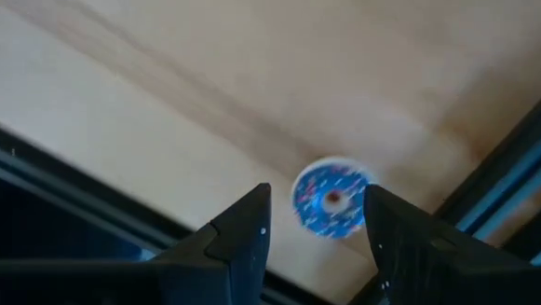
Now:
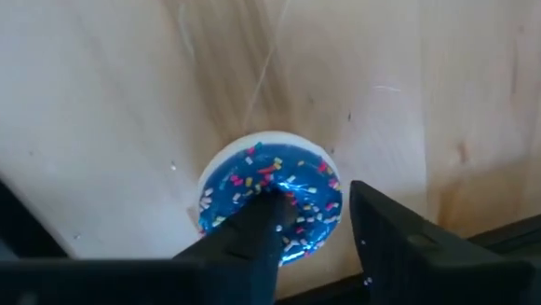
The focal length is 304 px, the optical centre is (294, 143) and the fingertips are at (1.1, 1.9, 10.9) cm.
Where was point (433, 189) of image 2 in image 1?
[436, 127]
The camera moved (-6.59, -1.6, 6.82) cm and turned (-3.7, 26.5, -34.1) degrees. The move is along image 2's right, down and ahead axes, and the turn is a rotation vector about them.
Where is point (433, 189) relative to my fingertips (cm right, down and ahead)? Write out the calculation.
Same point in image 1: (436, 127)
Lens distortion: small
With the camera's turn undone = (436, 127) rotated by (3.7, -26.5, 34.1) degrees = (285, 146)
Shift in x = 285 - 433 = -148 px
Pixels from centre = 285 - 294 = -9 px
Depth = (focal length * move right - pixels from centre * move ahead) / shift = (304 * (-6.59) - (-9) * 6.82) / (-148) = (-2003.36 - (-61.38)) / (-148) = -1941.98 / (-148) = 13.1 cm
Right of the camera = (x - centre x) * depth / focal length = (433 - 294) * 13.1 / 304 = 6.0 cm
Down from the camera = (y - centre y) * depth / focal length = (189 - 143) * 13.1 / 304 = 2.0 cm
Offset = (right, down, depth) - fingertips = (6.0, 2.0, 13.1) - (1.1, 1.9, 10.9) = (4.9, 0.1, 2.2) cm
Between the fingers? no
